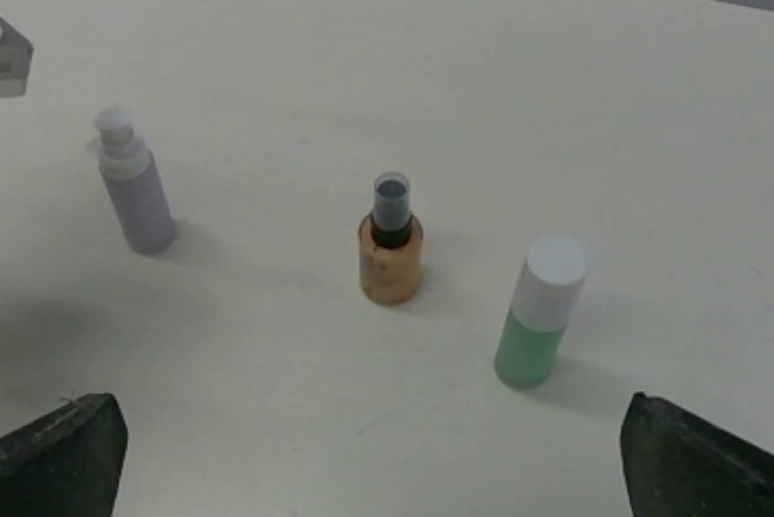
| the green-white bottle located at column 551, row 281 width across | 28mm. |
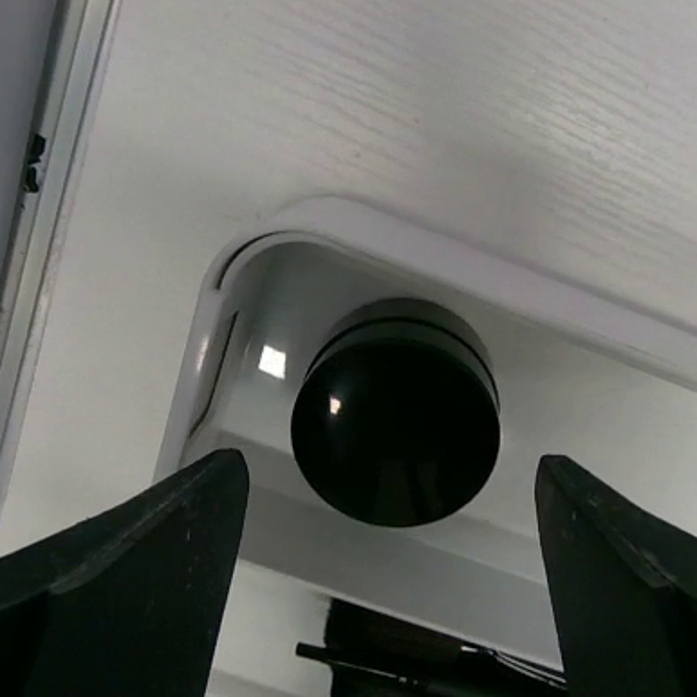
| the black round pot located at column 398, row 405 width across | 43mm. |
